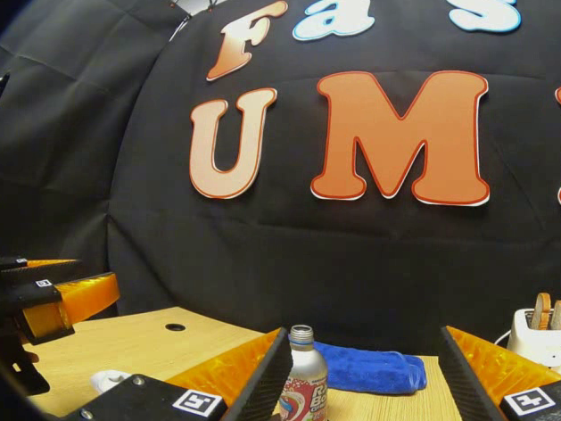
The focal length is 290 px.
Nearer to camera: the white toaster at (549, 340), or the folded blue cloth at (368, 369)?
white toaster

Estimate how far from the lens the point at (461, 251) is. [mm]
451

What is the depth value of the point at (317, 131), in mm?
604

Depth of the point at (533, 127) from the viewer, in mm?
373

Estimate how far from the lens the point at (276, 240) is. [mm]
648

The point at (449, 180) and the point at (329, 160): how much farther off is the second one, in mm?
120

